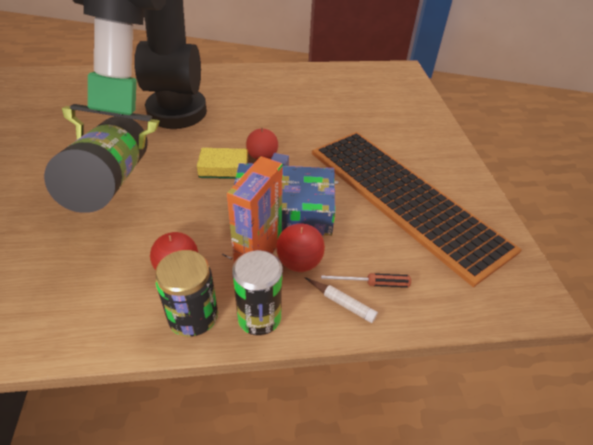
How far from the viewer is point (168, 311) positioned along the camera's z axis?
60.1cm

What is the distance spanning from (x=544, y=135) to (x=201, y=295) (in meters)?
2.523

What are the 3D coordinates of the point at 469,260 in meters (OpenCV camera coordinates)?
(0.292, 0.063, 0.744)

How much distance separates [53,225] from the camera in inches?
31.02

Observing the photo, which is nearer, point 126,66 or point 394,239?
point 126,66

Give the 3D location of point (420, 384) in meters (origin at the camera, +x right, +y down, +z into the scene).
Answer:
(0.406, 0.530, 1.446)

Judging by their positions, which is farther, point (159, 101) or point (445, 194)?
point (159, 101)

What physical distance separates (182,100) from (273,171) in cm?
46.5

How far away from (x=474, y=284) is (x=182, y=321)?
46.2cm

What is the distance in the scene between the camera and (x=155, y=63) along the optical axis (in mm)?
924

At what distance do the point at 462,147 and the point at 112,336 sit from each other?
811 millimetres

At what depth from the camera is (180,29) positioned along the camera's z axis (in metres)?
0.916

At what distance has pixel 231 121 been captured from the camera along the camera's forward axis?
3.415 ft

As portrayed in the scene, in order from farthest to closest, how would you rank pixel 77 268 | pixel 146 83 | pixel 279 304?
1. pixel 146 83
2. pixel 77 268
3. pixel 279 304

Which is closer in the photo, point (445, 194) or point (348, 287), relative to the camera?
point (348, 287)

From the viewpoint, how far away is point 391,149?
3.235ft

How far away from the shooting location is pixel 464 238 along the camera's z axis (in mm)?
778

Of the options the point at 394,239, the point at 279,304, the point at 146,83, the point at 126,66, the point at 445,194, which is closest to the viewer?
the point at 279,304

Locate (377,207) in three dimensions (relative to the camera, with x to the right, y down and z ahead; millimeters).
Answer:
(155, -29, 845)

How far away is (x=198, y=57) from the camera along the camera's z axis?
99.5 cm

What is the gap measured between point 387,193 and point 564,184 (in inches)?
70.19

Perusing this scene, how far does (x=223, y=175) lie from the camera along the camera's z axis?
88.8 cm

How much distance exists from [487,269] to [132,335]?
0.573 meters
